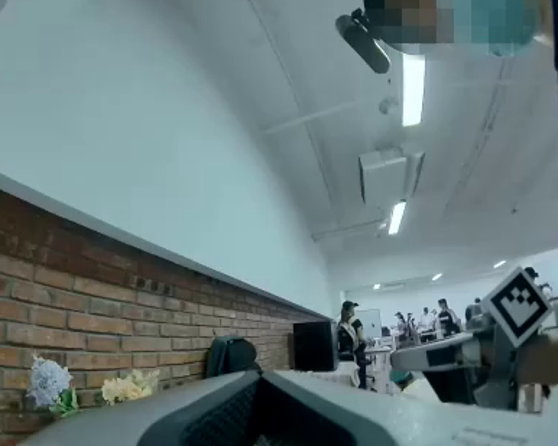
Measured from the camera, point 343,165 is 114.2in away.
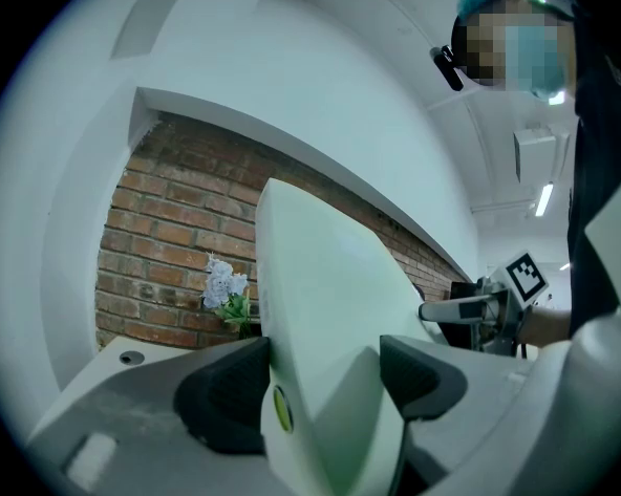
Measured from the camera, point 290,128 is 15.6in away.
